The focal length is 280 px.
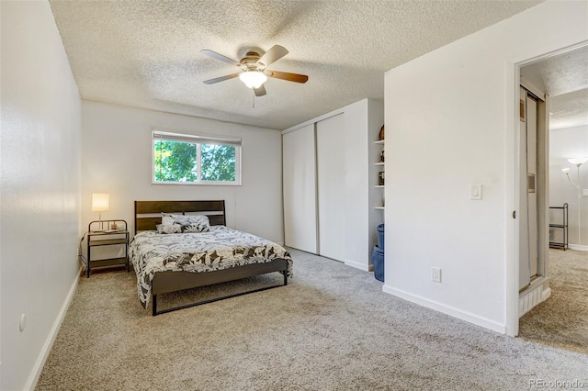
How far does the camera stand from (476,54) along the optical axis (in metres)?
2.38

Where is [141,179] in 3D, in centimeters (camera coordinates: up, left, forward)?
(26, 248, 453)

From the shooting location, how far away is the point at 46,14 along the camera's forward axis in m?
1.99

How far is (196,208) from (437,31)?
417cm

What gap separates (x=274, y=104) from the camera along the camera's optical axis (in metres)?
4.27

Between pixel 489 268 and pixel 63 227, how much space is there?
383 cm

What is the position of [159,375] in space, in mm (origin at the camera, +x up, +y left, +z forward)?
(-1101, 821, 1706)

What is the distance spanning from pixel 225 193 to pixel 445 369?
171 inches

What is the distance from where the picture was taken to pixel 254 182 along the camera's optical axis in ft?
18.4

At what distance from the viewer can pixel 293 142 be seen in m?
5.65

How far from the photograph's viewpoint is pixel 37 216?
173 cm

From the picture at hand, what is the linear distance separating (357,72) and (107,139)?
378 centimetres

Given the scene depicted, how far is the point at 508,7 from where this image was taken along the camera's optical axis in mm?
2057

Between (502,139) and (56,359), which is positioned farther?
(502,139)

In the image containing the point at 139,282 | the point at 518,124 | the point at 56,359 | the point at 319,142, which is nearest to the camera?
the point at 56,359

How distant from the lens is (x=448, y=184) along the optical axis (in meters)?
2.57

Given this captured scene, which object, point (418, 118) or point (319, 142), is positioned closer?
point (418, 118)

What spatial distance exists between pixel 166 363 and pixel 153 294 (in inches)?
34.8

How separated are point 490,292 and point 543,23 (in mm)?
2059

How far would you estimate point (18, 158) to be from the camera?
1.43m

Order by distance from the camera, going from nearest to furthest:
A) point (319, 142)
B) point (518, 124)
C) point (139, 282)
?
point (518, 124) < point (139, 282) < point (319, 142)

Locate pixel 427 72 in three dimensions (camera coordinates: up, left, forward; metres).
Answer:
(1.21, -1.31, 2.74)
